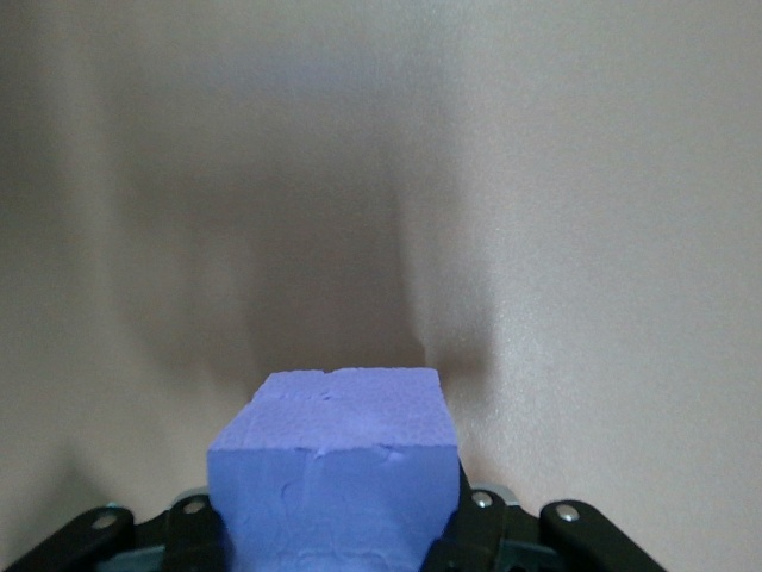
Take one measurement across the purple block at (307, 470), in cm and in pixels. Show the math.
Real span ≈ 5.5 cm
Edge pixels: (208, 470), (457, 470)
Span in the image = 457 - 208 = 249 px
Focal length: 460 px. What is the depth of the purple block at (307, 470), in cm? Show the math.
Distance = focal length × real span / span in the image = 460 × 5.5 / 249 = 10.2 cm
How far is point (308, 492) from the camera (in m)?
0.100
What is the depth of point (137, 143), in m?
0.170
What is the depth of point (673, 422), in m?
0.172
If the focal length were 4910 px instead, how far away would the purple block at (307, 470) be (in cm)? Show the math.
Distance = focal length × real span / span in the image = 4910 × 5.5 / 249 = 108.5 cm
